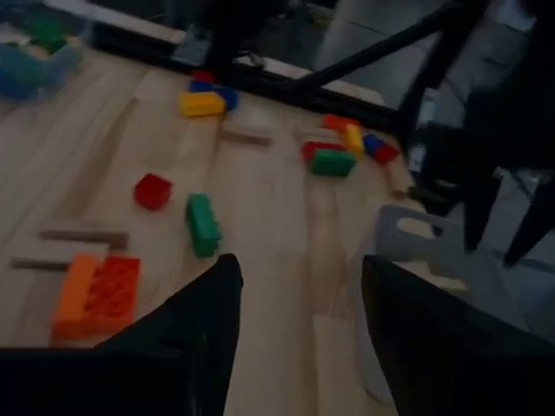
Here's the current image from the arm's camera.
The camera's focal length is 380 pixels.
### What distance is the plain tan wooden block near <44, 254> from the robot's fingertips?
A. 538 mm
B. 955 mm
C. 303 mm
C. 303 mm

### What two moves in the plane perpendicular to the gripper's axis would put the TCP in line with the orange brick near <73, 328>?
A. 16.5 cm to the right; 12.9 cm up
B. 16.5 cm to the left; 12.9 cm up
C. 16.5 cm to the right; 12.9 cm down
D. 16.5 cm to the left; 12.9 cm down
D. 16.5 cm to the left; 12.9 cm down

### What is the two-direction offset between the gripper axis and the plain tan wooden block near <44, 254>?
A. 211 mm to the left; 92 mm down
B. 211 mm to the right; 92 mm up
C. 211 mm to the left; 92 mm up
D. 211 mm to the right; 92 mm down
A. 211 mm to the left; 92 mm down

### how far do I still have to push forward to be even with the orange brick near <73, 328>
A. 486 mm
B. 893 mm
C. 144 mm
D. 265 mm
C. 144 mm

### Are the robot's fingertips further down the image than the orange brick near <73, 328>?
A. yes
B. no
B. no

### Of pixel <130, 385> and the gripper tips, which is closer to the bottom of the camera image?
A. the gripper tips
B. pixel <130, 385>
B. pixel <130, 385>

